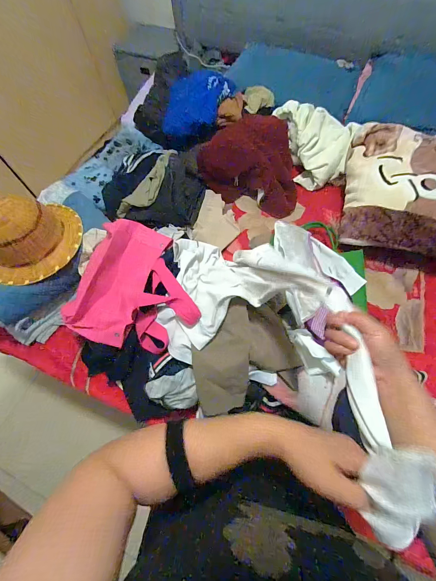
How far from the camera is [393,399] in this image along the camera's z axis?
1.000 feet

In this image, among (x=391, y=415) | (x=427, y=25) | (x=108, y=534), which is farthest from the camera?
(x=427, y=25)

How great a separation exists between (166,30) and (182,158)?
1.24 m

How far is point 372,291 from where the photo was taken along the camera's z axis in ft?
3.03

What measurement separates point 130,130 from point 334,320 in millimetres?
1204

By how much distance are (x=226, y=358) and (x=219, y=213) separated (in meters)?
0.61

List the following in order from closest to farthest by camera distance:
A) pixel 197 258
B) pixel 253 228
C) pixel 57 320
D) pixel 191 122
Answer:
pixel 197 258
pixel 57 320
pixel 253 228
pixel 191 122

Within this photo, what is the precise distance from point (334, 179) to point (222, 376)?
88.6 cm

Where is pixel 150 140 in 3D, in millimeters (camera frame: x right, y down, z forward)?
(-287, -640, 1126)

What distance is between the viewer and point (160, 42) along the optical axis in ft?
5.45

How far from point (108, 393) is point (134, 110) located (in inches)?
46.64

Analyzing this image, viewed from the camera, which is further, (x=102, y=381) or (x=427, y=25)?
(x=427, y=25)

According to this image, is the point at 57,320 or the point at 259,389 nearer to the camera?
the point at 259,389

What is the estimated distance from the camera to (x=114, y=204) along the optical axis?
1002 mm

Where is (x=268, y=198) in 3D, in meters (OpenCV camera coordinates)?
(0.201, -0.367, 1.058)

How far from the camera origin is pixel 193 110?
1123mm

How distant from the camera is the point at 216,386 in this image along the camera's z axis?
2.235ft

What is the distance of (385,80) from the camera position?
139.2cm

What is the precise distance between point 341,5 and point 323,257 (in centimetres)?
143.6

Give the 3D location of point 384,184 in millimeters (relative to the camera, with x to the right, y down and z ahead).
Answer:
(532, -339, 842)

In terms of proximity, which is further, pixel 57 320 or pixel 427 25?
pixel 427 25

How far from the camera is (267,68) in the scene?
1538mm

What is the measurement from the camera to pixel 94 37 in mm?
1398
